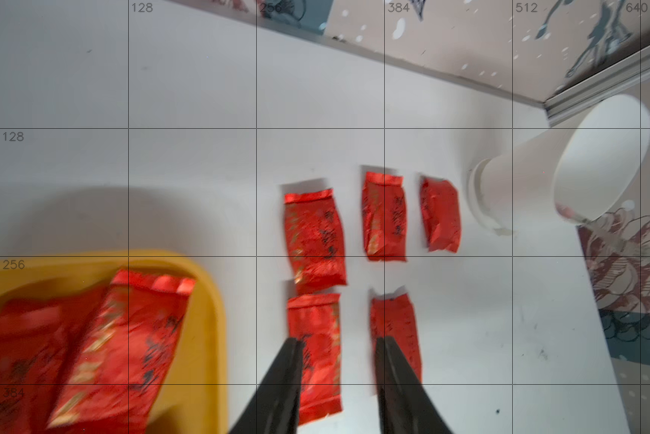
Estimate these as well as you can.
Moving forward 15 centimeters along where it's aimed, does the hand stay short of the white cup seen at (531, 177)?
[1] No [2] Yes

2

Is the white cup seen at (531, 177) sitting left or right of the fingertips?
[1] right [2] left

1

